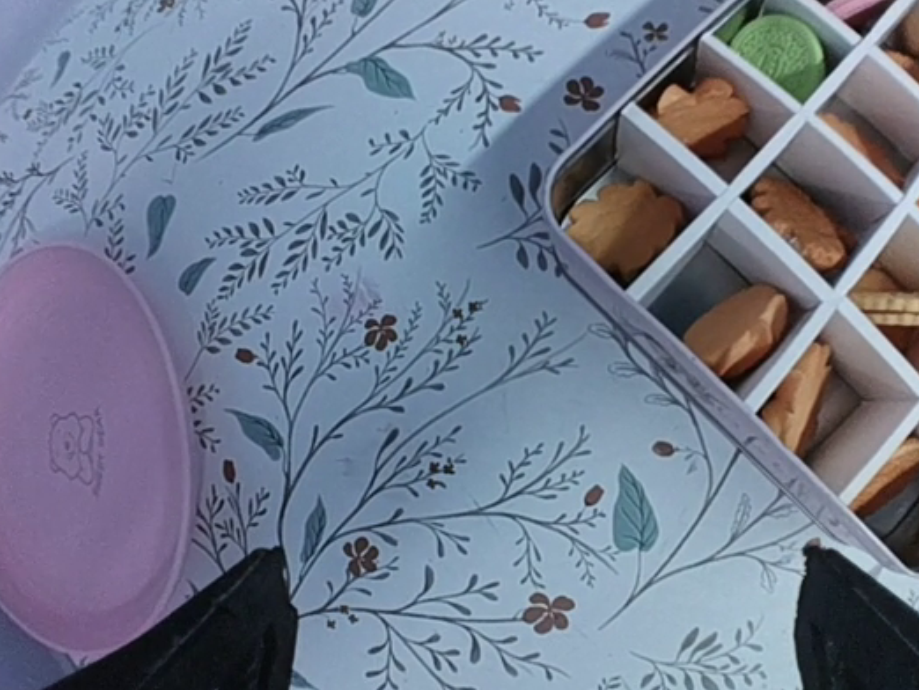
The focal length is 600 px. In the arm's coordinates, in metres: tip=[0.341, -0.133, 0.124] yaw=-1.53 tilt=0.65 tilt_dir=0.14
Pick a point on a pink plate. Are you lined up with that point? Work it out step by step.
Pink plate: pixel (87, 449)
Where the gripper would land if it went straight down: (569, 493)
Offset right in the image ≈ -0.231 m
Offset up in the image ≈ 0.000 m
Image right, in the arm's axes = (cos(yaw), sin(yaw)) = (cos(-1.53), sin(-1.53)) = (0.041, -0.999)
Image up, in the arm's axes = (-sin(yaw), cos(yaw)) = (0.999, 0.041)
Move = offset right × image right + offset up × image up = -0.231 × (0.041, -0.999) + 0.000 × (0.999, 0.041) = (-0.009, 0.231) m
Target = tip + move = (0.341, -0.133) + (-0.009, 0.231) = (0.332, 0.098) m
Length of the move = √((-0.009)² + 0.231²) = 0.231 m
Lined up (within 0.02 m)? 0.231 ≥ 0.02, so no
